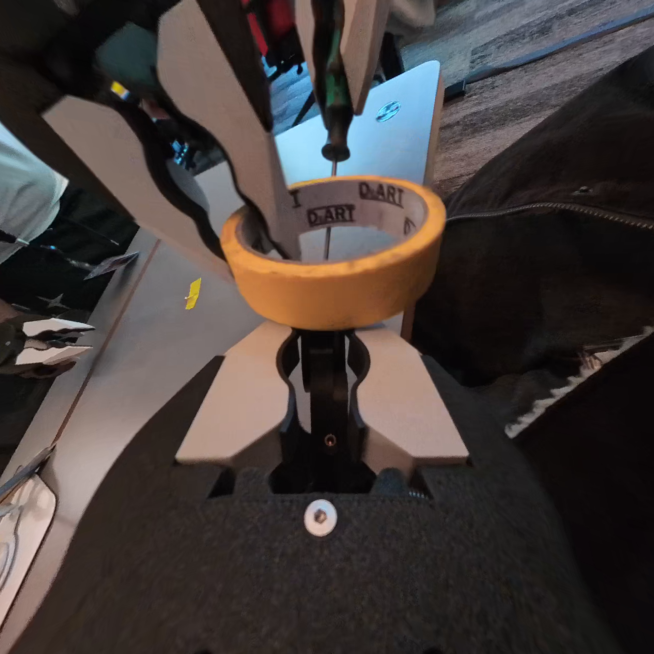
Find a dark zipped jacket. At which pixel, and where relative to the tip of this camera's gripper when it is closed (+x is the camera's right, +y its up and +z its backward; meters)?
[552,254], offset (0.163, 0.038, -0.045)

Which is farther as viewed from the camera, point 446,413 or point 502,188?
point 502,188

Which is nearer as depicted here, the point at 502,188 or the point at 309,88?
the point at 502,188

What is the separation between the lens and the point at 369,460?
0.072m

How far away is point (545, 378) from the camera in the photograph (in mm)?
198

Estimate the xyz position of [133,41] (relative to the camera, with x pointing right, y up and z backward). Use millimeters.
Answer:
(-69, 102, -98)

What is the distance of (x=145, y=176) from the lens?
107 mm

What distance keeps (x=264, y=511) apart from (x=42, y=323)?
58.3cm

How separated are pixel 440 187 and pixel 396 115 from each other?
937 mm

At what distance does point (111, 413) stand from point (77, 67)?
47.7cm

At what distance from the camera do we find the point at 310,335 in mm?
118

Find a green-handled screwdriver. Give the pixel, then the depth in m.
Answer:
(332, 92), 0.154 m

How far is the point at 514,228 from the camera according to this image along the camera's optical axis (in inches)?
8.56

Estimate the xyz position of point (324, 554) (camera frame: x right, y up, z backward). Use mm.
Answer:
(0, -38, -45)

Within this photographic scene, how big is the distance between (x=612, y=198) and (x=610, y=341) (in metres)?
0.089

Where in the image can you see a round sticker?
(388, 111)

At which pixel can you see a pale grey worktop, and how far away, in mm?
(170, 336), 435 mm

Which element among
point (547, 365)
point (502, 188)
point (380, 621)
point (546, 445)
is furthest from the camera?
point (502, 188)

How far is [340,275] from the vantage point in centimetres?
8.5

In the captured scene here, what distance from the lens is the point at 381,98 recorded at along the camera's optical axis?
39.9 cm

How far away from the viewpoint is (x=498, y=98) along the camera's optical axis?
1.185 metres
